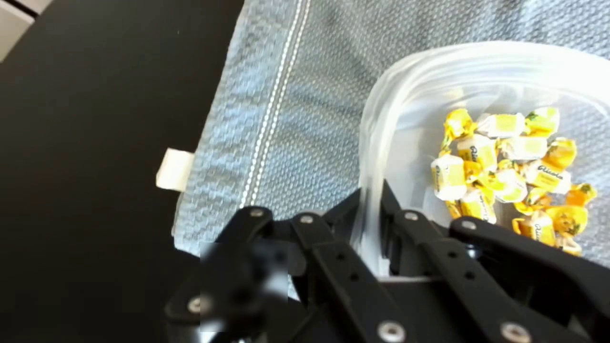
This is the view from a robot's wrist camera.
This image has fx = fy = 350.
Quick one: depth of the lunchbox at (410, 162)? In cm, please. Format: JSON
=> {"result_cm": 21.8}
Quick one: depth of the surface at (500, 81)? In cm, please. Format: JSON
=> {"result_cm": 19.9}
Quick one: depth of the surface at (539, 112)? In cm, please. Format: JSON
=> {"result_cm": 19.7}
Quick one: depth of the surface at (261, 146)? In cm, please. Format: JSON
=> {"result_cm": 29.8}
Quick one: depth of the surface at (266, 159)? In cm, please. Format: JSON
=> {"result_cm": 29.5}
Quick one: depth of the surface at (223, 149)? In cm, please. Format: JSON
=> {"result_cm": 31.0}
